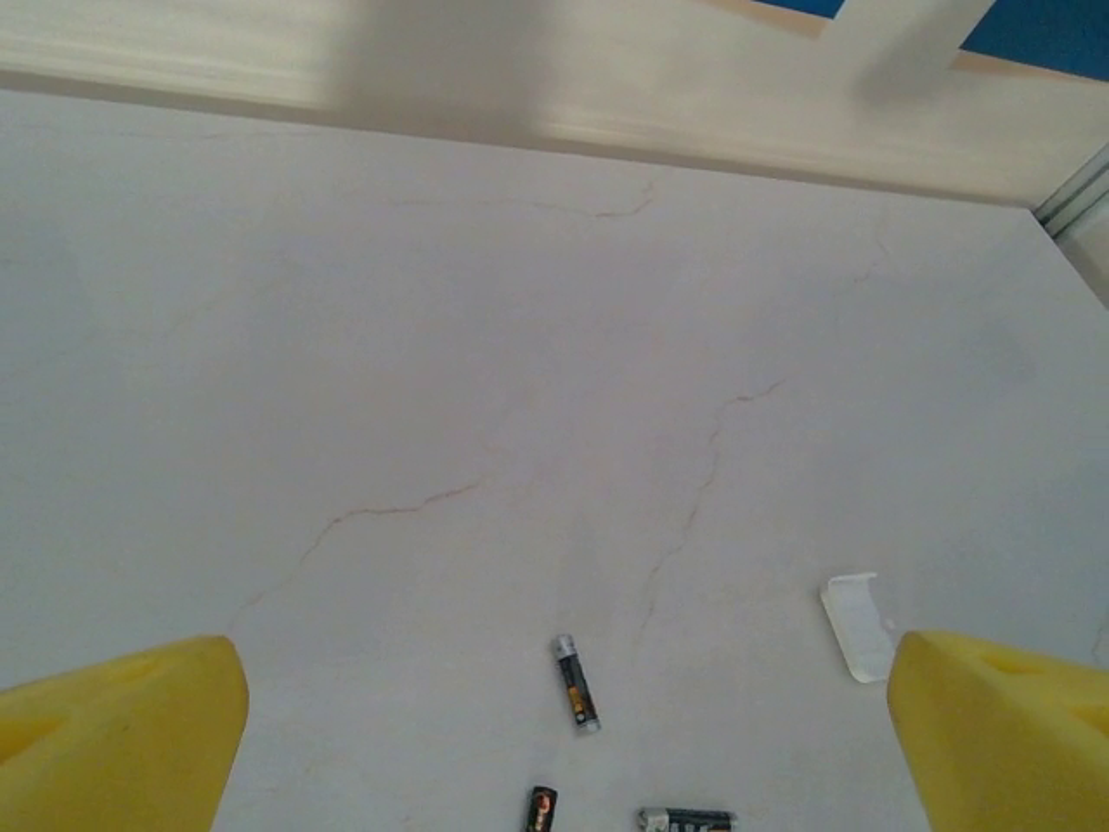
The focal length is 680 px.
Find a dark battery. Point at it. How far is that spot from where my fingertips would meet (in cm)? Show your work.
Where the fingertips would meet: pixel (566, 668), depth ≈ 9.4 cm
Dark battery: pixel (586, 720), depth ≈ 29.1 cm
Forward = object depth - fingertip depth = 29.1 - 9.4 = 19.7 cm
Right of the fingertips ≈ 1.2 cm
Down from the fingertips ≈ 9.6 cm
Straight-line distance = sqrt(forward^2 + right^2 + down^2) = sqrt(19.7^2 + 1.2^2 + 9.6^2) = 21.9 cm
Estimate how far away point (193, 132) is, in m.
0.43
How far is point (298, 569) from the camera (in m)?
0.30
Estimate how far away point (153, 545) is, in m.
0.29
